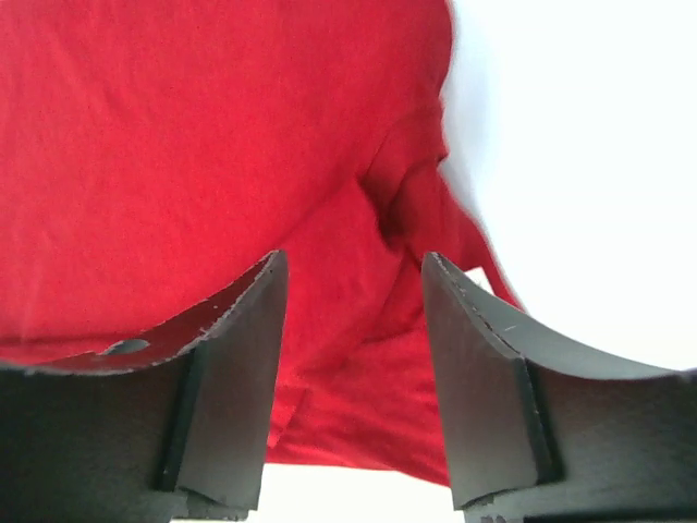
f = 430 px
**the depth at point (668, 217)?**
Roughly 0.193 m.

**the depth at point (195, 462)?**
Roughly 0.075 m.

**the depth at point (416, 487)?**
Roughly 0.258 m.

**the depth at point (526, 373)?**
Roughly 0.068 m.

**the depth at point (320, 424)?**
Roughly 0.273 m.

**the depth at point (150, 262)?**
Roughly 0.302 m.

